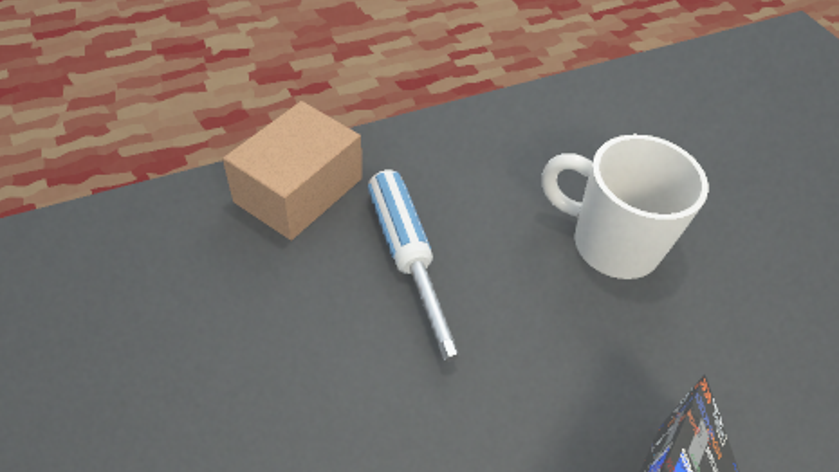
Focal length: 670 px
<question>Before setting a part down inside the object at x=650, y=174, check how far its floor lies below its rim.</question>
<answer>About 65 mm.</answer>
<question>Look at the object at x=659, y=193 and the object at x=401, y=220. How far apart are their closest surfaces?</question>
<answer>About 85 mm.</answer>
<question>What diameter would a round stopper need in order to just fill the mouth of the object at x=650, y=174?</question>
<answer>About 63 mm.</answer>
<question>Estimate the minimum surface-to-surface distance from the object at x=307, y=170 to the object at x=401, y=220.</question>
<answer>About 14 mm.</answer>
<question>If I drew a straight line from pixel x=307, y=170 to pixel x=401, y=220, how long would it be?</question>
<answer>About 66 mm.</answer>
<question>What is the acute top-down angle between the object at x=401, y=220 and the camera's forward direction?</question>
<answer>About 22 degrees.</answer>
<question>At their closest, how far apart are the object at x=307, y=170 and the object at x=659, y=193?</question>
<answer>About 122 mm.</answer>
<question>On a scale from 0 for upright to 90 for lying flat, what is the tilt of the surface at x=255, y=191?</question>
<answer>About 1 degree.</answer>
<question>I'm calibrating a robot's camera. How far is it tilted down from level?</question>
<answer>About 52 degrees.</answer>
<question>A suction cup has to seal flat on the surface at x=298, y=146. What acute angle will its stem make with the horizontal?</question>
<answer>About 90 degrees.</answer>
